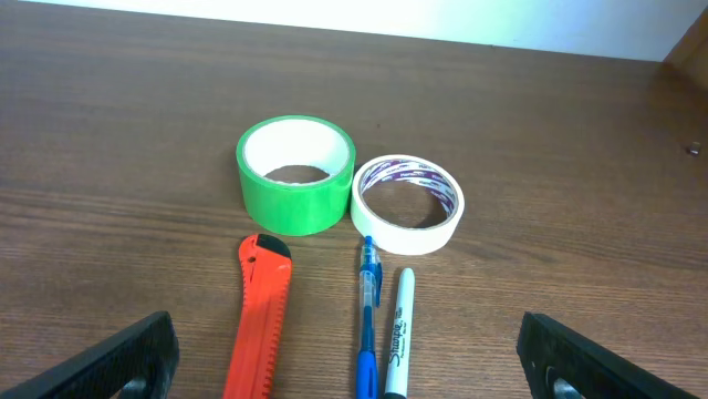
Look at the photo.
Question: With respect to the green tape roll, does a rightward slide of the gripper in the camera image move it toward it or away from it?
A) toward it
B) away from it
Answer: B

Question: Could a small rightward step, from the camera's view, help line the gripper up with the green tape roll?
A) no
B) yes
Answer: A

